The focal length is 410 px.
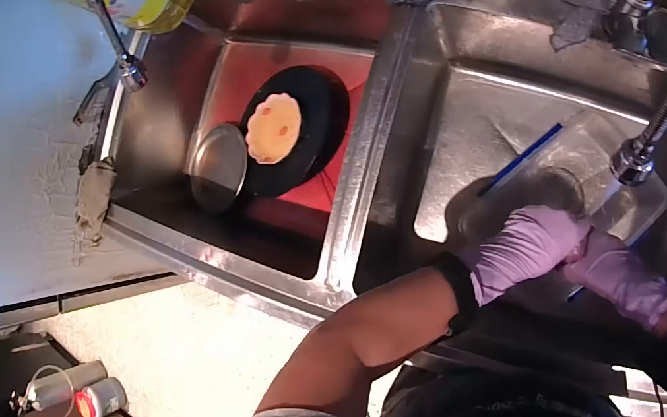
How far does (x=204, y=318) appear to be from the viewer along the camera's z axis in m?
1.596

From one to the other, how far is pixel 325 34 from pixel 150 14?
370 millimetres

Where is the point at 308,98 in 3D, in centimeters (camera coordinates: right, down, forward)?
(-5.4, -20.6, 75.5)

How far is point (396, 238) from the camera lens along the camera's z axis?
0.716m

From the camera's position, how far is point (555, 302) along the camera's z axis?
546 millimetres

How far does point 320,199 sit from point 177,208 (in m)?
0.365

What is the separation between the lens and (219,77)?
35.91 inches

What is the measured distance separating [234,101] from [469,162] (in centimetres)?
53.2

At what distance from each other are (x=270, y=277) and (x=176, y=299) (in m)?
1.237

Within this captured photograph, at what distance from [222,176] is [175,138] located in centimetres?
16.9

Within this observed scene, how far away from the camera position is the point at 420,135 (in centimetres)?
71.0

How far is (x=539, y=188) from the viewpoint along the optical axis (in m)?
0.634

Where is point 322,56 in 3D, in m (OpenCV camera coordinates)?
(-0.036, -0.313, 0.808)

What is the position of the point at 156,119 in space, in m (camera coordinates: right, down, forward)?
(-0.422, -0.201, 0.865)

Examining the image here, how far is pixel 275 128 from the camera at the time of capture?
83.0 cm

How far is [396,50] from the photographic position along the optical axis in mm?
502

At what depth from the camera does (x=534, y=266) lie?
0.375 m
